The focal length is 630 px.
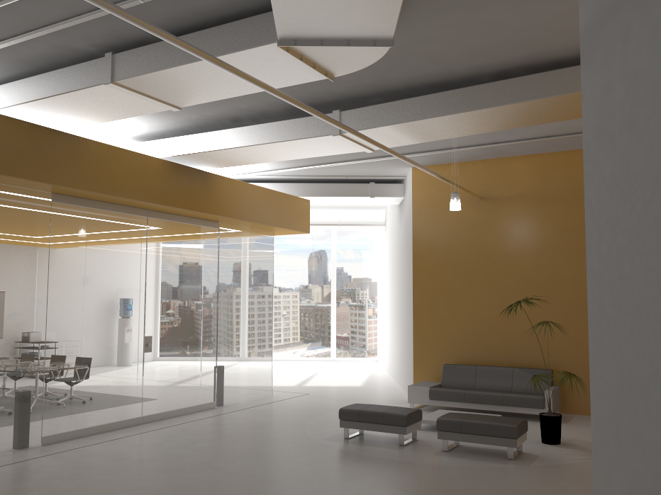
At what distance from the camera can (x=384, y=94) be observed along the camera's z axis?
8.03 metres

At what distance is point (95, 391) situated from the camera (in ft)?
28.9

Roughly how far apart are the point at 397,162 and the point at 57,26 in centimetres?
705

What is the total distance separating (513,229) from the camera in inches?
443

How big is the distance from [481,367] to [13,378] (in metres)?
7.31

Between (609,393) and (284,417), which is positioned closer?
(609,393)

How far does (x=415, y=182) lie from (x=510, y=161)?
73.2 inches

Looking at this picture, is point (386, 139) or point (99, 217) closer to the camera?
point (386, 139)

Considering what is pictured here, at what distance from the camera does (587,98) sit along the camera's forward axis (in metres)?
4.06

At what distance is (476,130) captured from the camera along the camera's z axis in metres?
8.05

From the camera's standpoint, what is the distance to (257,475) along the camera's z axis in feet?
22.0

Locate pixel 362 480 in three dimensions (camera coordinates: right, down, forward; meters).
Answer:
(0.33, 2.43, 6.53)

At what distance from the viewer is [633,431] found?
3419 mm

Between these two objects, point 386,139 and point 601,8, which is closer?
point 601,8

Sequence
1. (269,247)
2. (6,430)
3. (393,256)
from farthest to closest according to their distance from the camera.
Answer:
(393,256)
(269,247)
(6,430)

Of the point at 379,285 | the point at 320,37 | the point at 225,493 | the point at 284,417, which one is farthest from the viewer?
the point at 379,285

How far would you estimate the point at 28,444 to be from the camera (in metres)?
7.86

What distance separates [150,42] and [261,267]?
6.42 metres

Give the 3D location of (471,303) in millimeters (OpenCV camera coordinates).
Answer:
(2579, 1027, 11514)

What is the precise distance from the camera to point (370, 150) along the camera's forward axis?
29.1 feet

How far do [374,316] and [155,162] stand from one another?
12006 mm

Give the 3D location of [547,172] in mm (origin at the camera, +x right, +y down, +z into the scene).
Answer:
(3800, -1318, 11040)

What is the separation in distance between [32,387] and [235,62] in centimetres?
497
